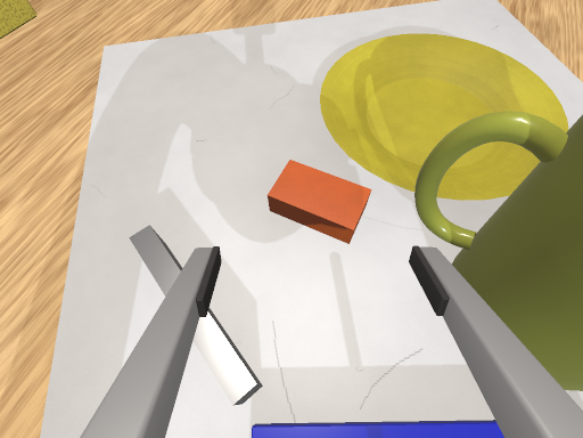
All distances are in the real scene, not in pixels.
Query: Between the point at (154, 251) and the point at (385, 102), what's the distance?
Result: 197 millimeters
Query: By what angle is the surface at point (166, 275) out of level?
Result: 0 degrees
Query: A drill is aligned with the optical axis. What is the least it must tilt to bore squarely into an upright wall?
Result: 60 degrees
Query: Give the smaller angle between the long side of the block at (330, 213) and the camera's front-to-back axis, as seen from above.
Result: 62 degrees
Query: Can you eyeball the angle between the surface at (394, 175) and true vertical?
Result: 66 degrees
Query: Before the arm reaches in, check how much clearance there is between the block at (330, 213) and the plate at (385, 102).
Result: 9 millimeters
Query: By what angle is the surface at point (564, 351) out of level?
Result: 87 degrees
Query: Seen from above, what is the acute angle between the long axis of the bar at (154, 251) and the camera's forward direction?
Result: 37 degrees
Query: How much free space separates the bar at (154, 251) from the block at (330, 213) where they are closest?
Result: 62 millimeters
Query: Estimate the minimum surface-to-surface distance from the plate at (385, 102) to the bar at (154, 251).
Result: 119 millimeters
